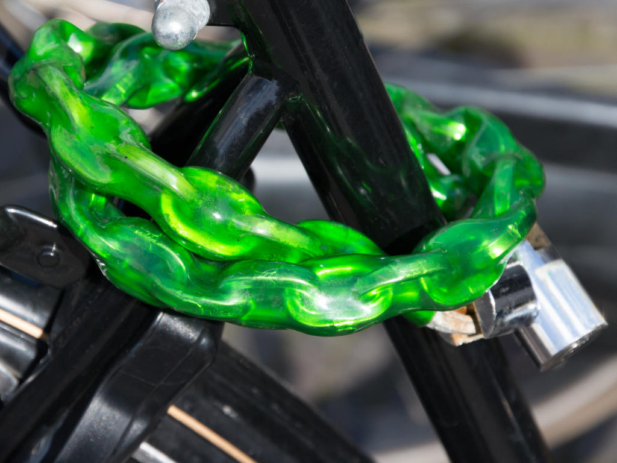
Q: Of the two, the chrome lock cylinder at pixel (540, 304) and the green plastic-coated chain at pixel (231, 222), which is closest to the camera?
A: The green plastic-coated chain
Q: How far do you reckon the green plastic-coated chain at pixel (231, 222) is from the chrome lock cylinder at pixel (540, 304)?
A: 15 centimeters
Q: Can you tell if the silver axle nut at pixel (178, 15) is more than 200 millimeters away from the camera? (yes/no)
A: Yes
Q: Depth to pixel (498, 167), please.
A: 41 centimeters
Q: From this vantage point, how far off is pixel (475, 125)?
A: 45 centimeters
